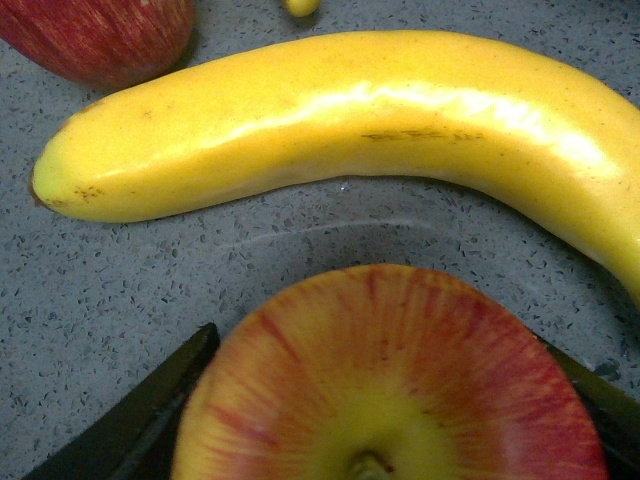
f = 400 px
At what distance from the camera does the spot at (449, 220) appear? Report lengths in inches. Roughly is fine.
5
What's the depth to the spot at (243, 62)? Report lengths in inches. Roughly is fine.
4
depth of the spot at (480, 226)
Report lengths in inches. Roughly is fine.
5
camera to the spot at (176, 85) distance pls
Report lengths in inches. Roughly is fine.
4
